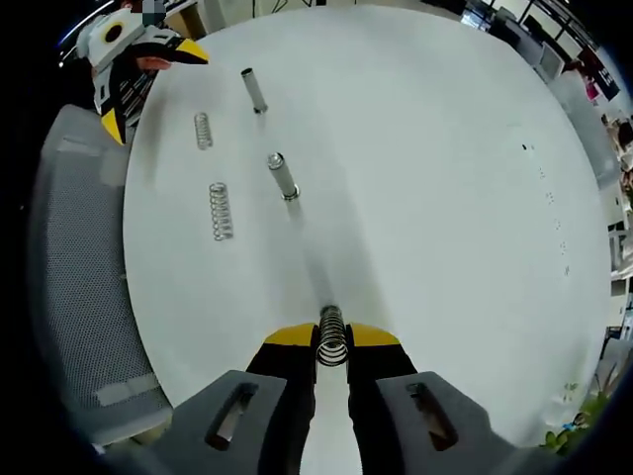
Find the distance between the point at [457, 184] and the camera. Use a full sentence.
The point at [457, 184] lies at roughly 7.0 inches from the camera.

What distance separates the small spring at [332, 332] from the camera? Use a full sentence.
The depth at the small spring at [332, 332] is 4.6 inches.

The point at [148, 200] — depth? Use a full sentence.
The camera is separated from the point at [148, 200] by 7.1 inches.

